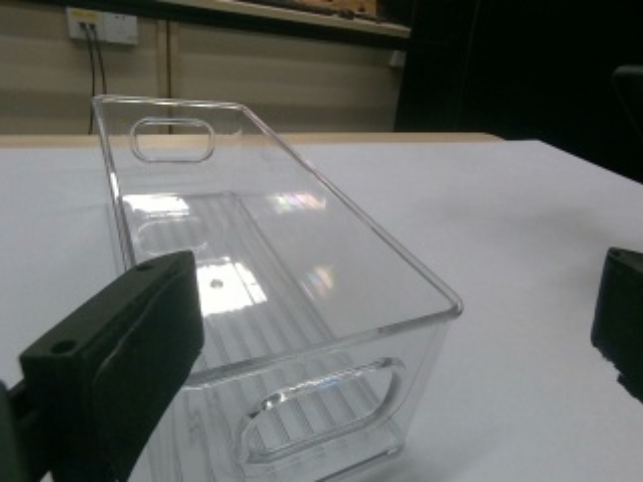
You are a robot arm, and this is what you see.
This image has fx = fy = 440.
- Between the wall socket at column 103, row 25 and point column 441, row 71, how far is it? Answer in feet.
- approx. 3.5 ft
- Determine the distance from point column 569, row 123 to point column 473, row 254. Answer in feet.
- approx. 3.4 ft
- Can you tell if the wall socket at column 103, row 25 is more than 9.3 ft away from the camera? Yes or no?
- no
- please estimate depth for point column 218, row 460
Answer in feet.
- approx. 0.4 ft
